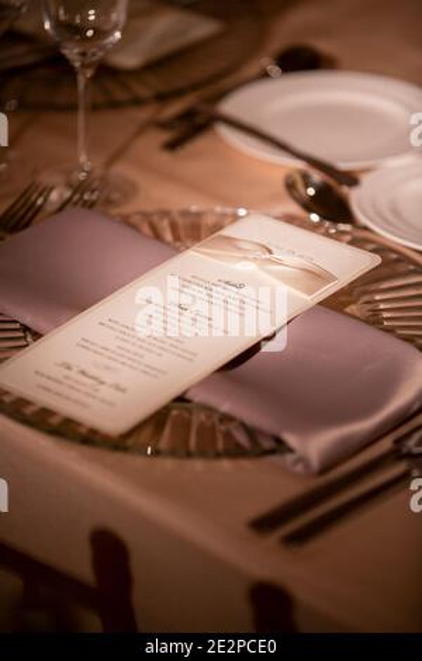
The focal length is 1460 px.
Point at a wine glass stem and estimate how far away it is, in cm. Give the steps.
Position in the image: (82, 120)
Opposite edges: (82, 68), (83, 172)
Size in pixels = √((83 − 82)² + (172 − 68)²) = 104 px
Real size ≈ 8.2 cm
Depth = focal length × real size / size in pixels = 1460 × 8.2 / 104 = 115.1 cm
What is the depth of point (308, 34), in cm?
145.8
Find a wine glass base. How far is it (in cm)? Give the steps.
Position in the image: (87, 187)
Opposite edges: (37, 177), (135, 191)
Size in pixels = √((135 − 37)² + (191 − 177)²) = 99 px
Real size ≈ 7.8 cm
Depth = focal length × real size / size in pixels = 1460 × 7.8 / 99 = 115.0 cm
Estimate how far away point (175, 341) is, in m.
0.92
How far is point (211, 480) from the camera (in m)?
0.87
